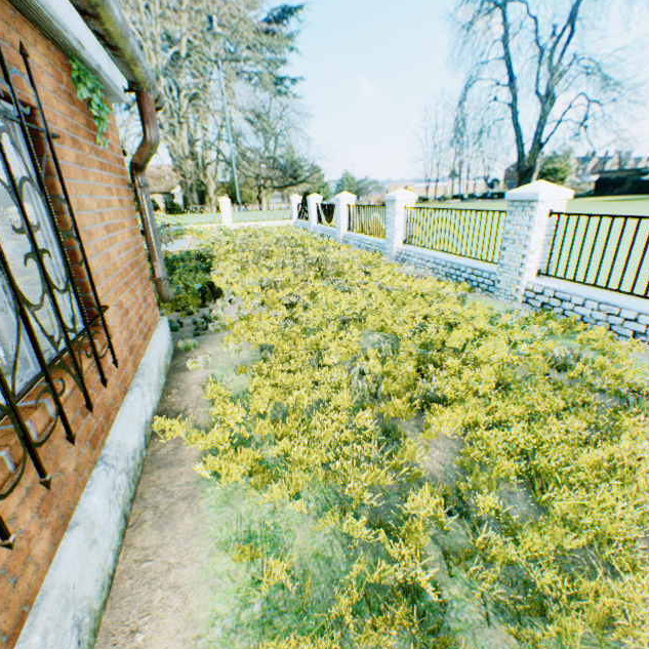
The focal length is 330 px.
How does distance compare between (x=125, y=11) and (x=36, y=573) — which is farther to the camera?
(x=125, y=11)

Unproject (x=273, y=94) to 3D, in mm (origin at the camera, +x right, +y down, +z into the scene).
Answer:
(-10335, -46123, 66012)

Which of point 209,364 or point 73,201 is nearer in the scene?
point 73,201

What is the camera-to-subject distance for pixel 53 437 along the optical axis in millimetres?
2061

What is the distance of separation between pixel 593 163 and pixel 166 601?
7527 centimetres

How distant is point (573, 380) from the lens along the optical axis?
4341 millimetres

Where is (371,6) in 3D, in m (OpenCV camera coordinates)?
(8.09, -54.68, 56.60)

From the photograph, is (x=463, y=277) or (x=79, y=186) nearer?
(x=79, y=186)

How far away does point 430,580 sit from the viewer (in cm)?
220

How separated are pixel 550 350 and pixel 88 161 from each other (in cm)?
639

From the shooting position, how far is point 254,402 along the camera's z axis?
152 inches

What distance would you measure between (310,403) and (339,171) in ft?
253

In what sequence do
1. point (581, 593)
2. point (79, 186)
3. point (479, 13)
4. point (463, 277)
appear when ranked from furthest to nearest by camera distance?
point (479, 13) → point (463, 277) → point (79, 186) → point (581, 593)

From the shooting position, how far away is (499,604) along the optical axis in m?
2.06

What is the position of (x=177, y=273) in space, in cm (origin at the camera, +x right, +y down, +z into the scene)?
(-491, -171, 1096)

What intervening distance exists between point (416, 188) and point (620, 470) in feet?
249

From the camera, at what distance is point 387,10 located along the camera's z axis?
56.7 metres

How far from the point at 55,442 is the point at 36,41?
3.13 m

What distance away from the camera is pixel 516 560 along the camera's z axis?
7.36 feet

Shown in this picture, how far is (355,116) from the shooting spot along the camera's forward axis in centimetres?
6723

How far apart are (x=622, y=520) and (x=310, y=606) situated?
2.38m

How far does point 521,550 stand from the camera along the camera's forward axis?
7.17ft

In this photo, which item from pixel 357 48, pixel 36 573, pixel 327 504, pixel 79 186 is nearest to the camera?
pixel 36 573
